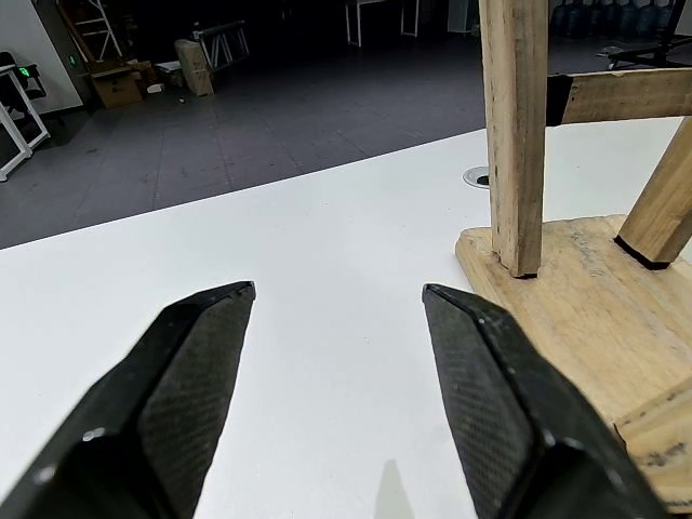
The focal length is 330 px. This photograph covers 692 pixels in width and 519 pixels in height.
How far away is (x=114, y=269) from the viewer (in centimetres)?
31.9

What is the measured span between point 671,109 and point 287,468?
30.8 cm

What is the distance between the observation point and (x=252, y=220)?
366 millimetres

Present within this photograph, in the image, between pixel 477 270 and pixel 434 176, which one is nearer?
pixel 477 270

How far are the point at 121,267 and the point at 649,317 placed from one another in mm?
423

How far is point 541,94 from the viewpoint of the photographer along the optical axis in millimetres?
180

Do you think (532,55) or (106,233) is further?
(106,233)

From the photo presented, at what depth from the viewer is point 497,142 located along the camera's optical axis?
20.7 centimetres

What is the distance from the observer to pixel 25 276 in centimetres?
32.2

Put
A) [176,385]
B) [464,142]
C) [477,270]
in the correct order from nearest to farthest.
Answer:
[176,385], [477,270], [464,142]

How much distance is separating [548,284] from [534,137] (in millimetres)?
99

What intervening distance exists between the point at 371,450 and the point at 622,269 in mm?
215

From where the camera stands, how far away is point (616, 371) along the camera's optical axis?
17.6 cm

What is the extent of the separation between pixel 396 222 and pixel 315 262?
0.099 m

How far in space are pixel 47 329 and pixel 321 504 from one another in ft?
0.865

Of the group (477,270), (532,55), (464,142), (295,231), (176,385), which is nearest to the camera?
(176,385)

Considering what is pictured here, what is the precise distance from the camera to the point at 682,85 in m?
0.189

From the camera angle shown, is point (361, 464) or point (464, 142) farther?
point (464, 142)

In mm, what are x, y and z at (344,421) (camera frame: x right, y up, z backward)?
(-1, -83, -189)

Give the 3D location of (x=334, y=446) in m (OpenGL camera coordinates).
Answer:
(-0.006, -0.093, -0.179)

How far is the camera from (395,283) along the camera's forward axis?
10.62 inches

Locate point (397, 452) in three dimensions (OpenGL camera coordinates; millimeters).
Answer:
(27, -93, -174)

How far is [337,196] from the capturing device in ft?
1.282
